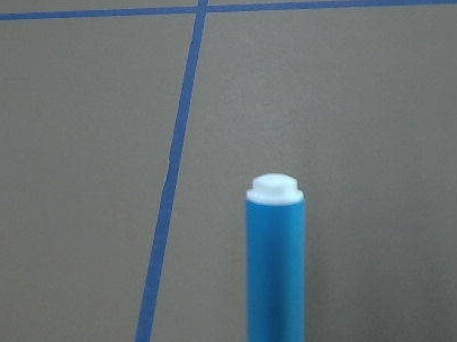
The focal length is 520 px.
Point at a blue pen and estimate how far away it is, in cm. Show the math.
Location: (275, 200)
Edge pixels: (248, 290), (303, 290)
Size in the image = 303 − 248 = 55 px
True size ≈ 1.8 cm
Distance = focal length × true size ÷ size in the image = 520 × 1.8 ÷ 55 = 17.0 cm
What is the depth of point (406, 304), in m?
0.328
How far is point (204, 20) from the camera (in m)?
0.510
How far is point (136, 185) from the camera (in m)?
0.407
